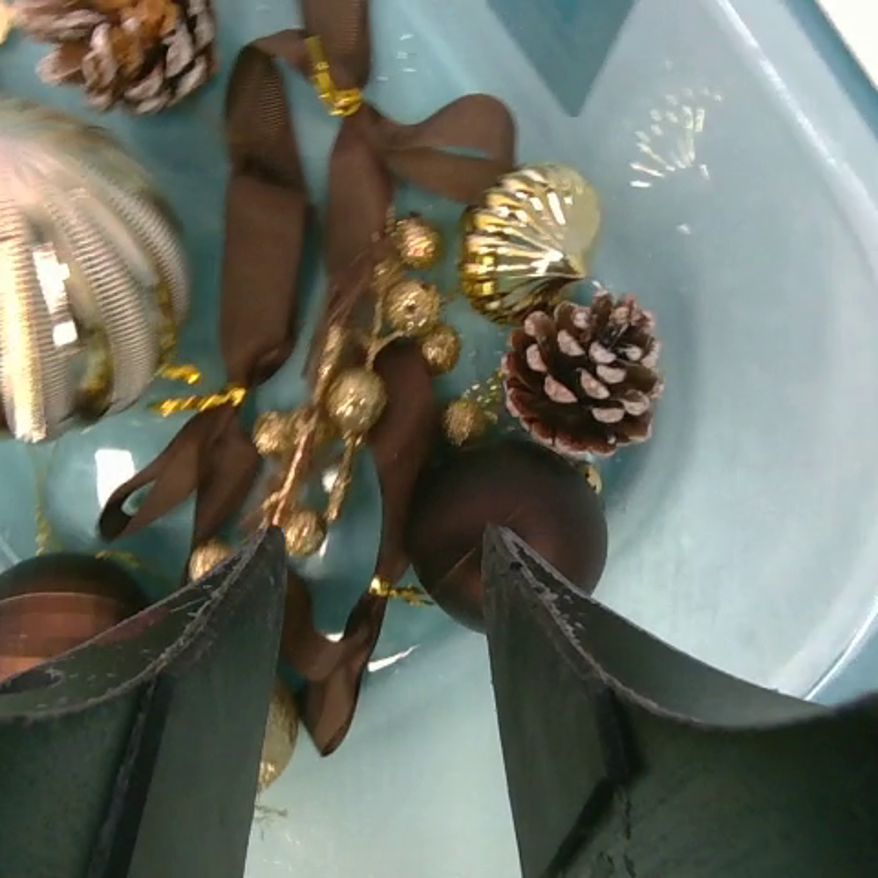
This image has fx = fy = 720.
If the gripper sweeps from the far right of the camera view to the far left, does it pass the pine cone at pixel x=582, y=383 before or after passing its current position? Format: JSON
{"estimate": "before"}
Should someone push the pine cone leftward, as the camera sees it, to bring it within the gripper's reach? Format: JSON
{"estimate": "yes"}
